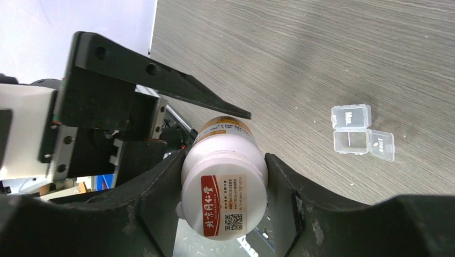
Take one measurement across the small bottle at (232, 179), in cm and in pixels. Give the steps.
True size: about 4.5 cm
Edge pixels: (182, 173), (266, 184)
Size in the image = sqrt((266 - 182)^2 + (184 - 173)^2) = 85 px
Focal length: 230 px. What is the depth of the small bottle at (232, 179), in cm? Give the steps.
Depth = focal length * true size / size in the image = 230 * 4.5 / 85 = 12.2 cm
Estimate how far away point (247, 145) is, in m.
0.126
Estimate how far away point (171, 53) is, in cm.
57.0
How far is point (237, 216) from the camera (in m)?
0.113
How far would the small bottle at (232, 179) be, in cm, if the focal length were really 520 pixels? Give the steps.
Depth = focal length * true size / size in the image = 520 * 4.5 / 85 = 27.5 cm
